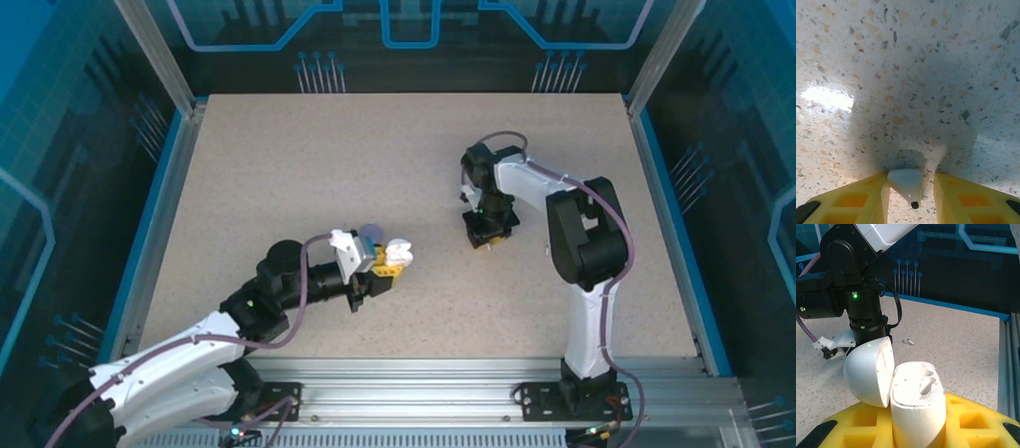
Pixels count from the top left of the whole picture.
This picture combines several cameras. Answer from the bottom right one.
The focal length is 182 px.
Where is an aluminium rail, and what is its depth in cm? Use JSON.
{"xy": [1008, 364], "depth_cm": 45.6}
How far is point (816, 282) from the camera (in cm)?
26.5
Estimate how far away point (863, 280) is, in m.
0.254
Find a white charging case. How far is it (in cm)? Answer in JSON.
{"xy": [918, 403], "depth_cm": 5.8}
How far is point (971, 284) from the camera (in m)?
0.668
